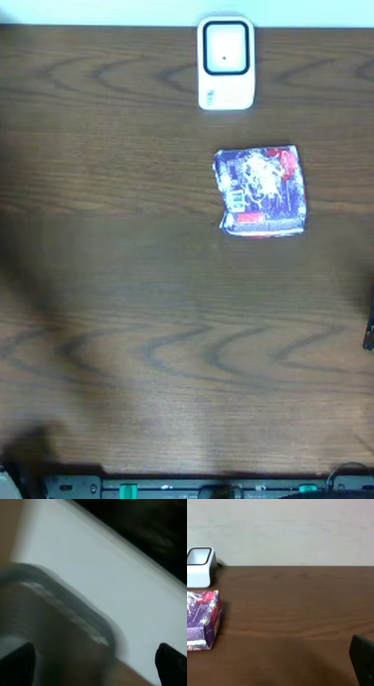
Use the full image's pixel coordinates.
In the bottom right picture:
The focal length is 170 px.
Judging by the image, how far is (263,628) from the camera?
0.34m

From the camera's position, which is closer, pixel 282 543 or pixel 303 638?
pixel 303 638

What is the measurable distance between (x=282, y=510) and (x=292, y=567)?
187mm

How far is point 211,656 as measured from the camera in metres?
0.27

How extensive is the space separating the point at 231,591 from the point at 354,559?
437 millimetres

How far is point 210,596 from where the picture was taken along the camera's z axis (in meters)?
0.33

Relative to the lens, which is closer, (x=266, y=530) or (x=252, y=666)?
(x=252, y=666)

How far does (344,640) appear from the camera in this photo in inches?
12.60

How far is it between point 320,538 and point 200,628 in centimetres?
46.9

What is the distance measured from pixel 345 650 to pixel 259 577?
12.71 inches

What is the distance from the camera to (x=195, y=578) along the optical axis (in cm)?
44.3

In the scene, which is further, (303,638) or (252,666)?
(303,638)

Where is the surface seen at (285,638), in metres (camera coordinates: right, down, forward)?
(0.008, 0.086, 0.315)

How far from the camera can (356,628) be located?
1.140 ft

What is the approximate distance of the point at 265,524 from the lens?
0.54m

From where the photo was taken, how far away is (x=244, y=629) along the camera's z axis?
13.09 inches

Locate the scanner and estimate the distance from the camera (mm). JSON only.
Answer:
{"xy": [197, 566], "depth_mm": 436}

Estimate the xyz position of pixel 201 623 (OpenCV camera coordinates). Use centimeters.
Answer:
(-12.6, 5.1, 25.8)
